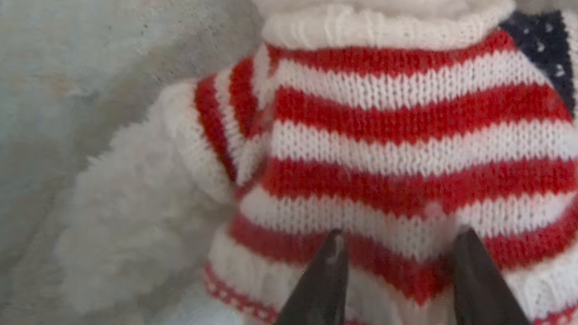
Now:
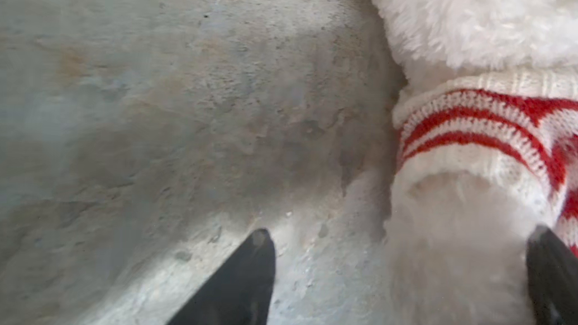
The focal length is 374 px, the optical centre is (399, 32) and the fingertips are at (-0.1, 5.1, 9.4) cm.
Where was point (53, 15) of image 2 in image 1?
[41, 54]
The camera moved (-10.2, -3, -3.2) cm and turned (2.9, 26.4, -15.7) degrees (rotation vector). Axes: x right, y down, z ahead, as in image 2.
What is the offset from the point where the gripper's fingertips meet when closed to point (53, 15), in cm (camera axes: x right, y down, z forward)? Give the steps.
Match in image 1: (41, 54)
Lens distortion: small
Without the rotation = (41, 54) rotated by (-2.9, -26.4, 15.7) degrees = (-611, -139)
Parallax in x = -611 - 53 = -664 px
Pixels from centre = -611 - 399 = -1010 px
Depth = (focal length * move right - pixels from centre * move ahead) / parallax = (374 * (-10.2) - (-1010) * (-3.2)) / (-664) = (-3814.8 - 3232) / (-664) = -7046.8 / (-664) = 10.6 cm
Right of the camera = (x - centre x) * depth / focal length = (53 - 399) * 10.6 / 374 = -9.8 cm
Down from the camera = (y - centre y) * depth / focal length = (15 - 32) * 10.6 / 374 = -0.5 cm
From the fingertips = (right, down, depth) - fingertips = (-9.8, -0.5, 10.6) - (-0.1, 5.1, 9.4) = (-9.7, -5.6, 1.2) cm
Between the fingers? no
